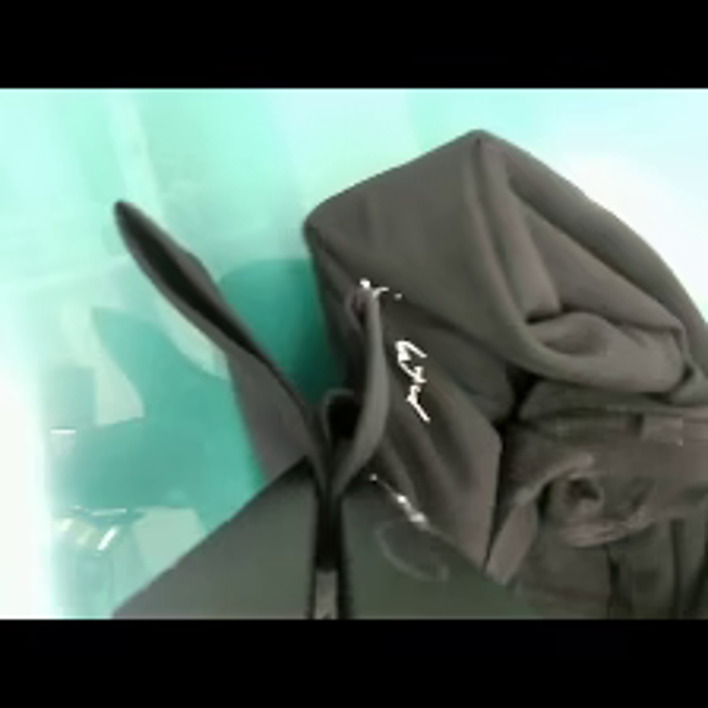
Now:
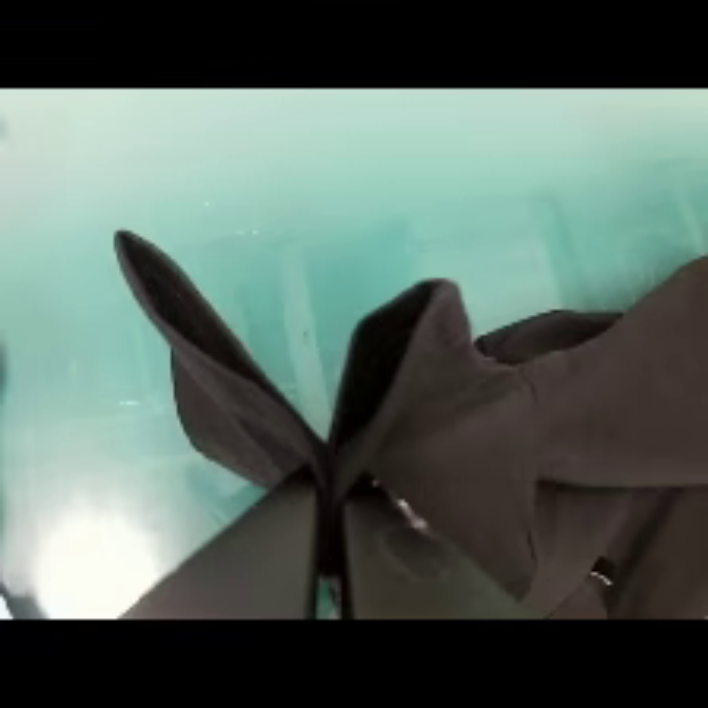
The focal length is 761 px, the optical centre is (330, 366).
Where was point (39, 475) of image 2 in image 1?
out of view
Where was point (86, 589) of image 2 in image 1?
out of view
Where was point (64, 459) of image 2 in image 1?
out of view
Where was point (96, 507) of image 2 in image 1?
out of view
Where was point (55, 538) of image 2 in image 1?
out of view
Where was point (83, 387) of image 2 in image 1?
out of view
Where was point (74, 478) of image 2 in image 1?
out of view
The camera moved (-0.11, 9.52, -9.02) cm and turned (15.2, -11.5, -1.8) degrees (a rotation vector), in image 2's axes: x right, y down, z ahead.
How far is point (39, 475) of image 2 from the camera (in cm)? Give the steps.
Match in image 1: out of view, so can't triangulate
Depth by eye ≈ 39.2 cm
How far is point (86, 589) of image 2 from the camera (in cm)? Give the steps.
Match in image 1: out of view, so can't triangulate
Depth by eye ≈ 37.4 cm
